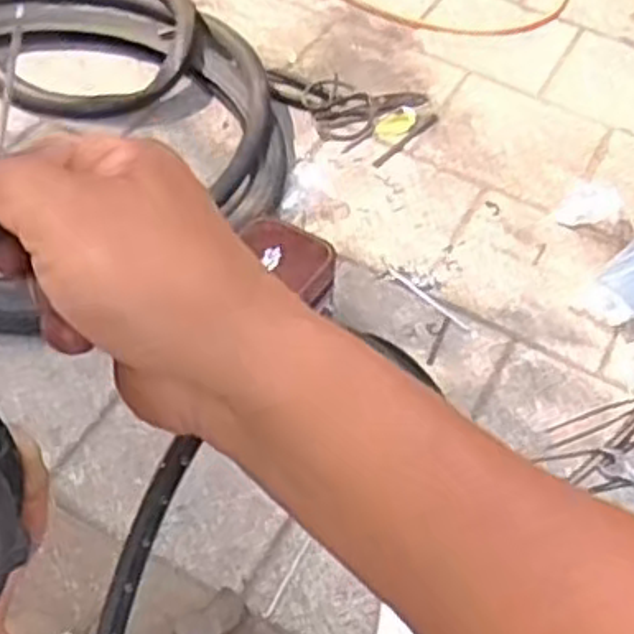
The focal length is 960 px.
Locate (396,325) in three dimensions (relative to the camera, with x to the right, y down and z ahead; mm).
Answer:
(99, 10, 1218)

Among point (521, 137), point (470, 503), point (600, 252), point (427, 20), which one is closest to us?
point (470, 503)

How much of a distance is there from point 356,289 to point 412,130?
32.4 cm

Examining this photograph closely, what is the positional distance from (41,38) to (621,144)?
0.886m

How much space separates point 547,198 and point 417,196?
18.4 centimetres

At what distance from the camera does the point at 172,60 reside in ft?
4.660

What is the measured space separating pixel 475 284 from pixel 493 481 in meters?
0.996

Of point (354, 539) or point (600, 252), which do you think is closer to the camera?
point (354, 539)

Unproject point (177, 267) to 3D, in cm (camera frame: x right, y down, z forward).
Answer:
(-4.3, -1.5, 29.6)

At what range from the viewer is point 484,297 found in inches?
49.92

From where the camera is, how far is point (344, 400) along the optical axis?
30.1cm

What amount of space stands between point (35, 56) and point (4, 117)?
0.387 ft

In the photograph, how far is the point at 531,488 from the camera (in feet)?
1.000

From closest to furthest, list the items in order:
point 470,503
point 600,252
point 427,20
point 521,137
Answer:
point 470,503
point 600,252
point 521,137
point 427,20

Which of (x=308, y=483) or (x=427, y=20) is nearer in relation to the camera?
(x=308, y=483)

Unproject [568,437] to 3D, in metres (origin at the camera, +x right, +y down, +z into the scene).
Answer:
(0.299, 0.143, 1.156)

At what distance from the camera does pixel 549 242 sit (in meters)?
1.319

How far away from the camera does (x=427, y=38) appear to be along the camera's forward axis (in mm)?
1572

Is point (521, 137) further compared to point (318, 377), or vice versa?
point (521, 137)

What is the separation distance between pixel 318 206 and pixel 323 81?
280 mm

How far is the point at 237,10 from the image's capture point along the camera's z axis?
61.22 inches

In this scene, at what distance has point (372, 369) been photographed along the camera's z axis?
302 millimetres

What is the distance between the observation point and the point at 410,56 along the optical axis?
1529 mm
